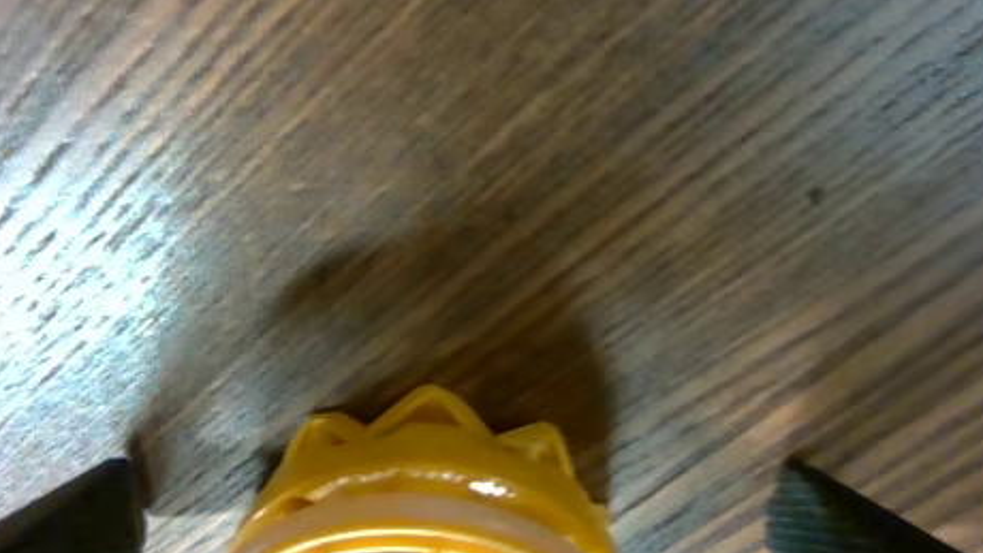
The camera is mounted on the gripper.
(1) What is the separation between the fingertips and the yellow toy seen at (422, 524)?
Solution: Roughly 2.8 centimetres.
